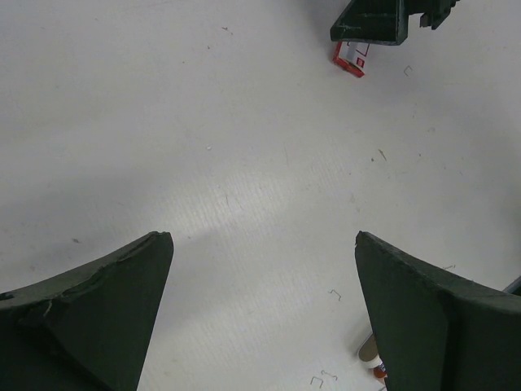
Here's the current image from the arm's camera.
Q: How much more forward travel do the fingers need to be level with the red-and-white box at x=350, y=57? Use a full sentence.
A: The remaining forward travel before the fingers are even with the red-and-white box is 26.4 cm.
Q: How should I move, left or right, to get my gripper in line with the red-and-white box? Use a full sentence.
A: Relative to my fingers, the red-and-white box is on my right.
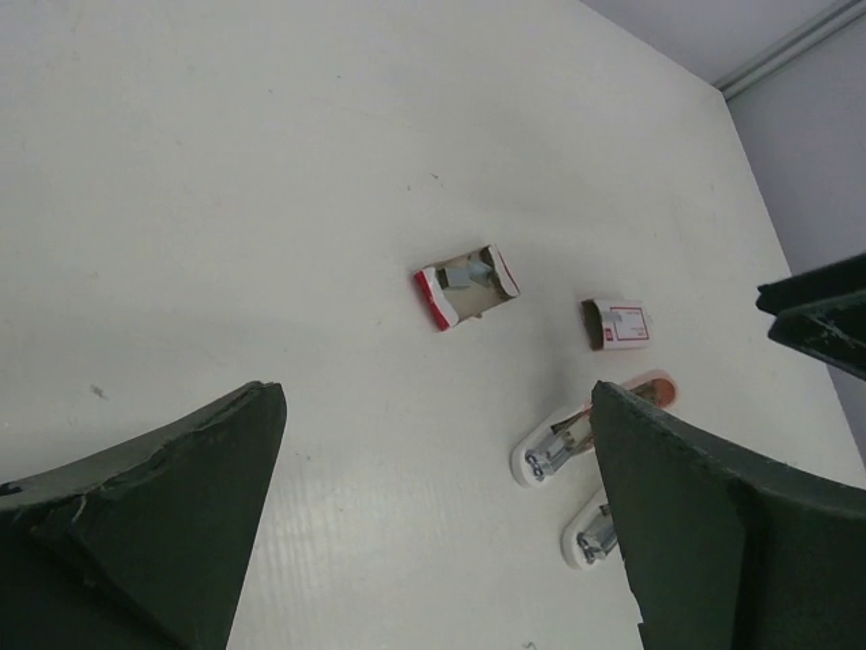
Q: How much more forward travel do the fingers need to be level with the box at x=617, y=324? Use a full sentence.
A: The remaining forward travel before the fingers are even with the box at x=617, y=324 is 18.2 cm.
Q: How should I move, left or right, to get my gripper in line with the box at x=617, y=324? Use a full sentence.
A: Relative to my fingers, the box at x=617, y=324 is on my right.
